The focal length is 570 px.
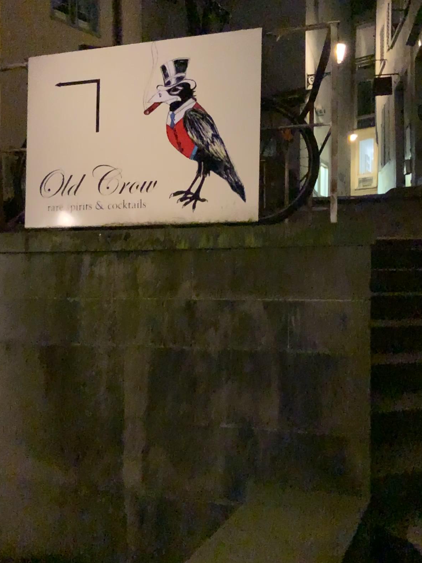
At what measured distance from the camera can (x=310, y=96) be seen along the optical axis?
3283mm

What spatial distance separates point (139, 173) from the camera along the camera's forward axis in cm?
281

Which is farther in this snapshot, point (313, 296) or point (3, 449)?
point (3, 449)

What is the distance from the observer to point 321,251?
249 centimetres

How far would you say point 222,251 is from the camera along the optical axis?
8.62 feet

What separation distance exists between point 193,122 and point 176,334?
1.01 m

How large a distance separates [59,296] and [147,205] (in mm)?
642

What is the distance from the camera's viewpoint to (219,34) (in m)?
2.76

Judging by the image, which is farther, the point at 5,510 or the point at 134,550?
the point at 5,510

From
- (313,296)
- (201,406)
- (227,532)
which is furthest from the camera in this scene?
(201,406)

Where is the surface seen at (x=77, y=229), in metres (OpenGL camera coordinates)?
(-0.67, 0.26, -2.87)

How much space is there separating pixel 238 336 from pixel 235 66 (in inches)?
50.2

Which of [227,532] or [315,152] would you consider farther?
[315,152]

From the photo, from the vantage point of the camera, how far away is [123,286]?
277 cm

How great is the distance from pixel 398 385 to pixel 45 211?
2217 mm

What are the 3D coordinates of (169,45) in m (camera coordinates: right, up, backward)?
(-0.21, 1.16, -2.81)

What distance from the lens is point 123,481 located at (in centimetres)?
277

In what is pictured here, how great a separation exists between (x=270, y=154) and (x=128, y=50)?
0.89 metres

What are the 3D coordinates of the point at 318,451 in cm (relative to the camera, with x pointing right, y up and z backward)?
(48, -75, -249)

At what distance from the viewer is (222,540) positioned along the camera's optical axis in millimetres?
2022

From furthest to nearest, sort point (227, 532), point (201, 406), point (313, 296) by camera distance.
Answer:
point (201, 406)
point (313, 296)
point (227, 532)

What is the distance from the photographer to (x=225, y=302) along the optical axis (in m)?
2.62

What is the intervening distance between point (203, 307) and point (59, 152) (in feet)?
3.69
